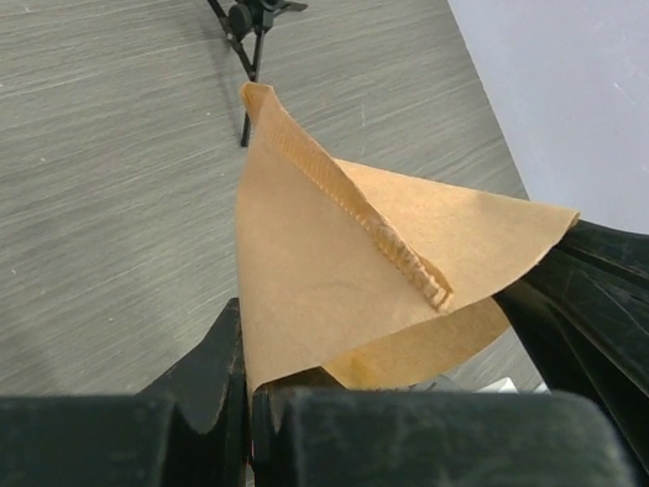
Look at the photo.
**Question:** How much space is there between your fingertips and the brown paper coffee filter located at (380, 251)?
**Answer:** Something like 5.3 centimetres.

